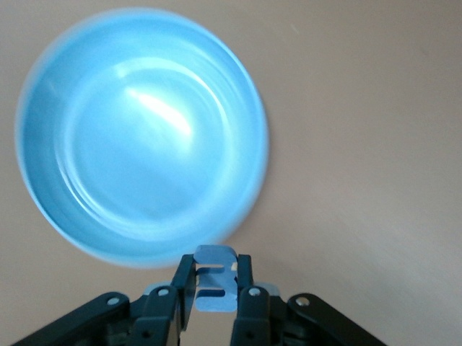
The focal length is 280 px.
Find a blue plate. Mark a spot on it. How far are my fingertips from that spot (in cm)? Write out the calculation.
Where the fingertips would meet: at (215, 281), depth ~ 16.4 cm
Blue plate: at (141, 131), depth ~ 24.0 cm
Forward = object depth - fingertip depth = 24.0 - 16.4 = 7.6 cm
Right of the fingertips ~ -6.8 cm
Down from the fingertips ~ -10.1 cm
Total distance = sqrt(forward**2 + right**2 + down**2) = sqrt(7.6**2 + (-6.8)**2 + (-10.1)**2) = 14.4 cm
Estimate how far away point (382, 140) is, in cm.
23.4
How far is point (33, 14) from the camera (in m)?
0.25
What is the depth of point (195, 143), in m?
0.24
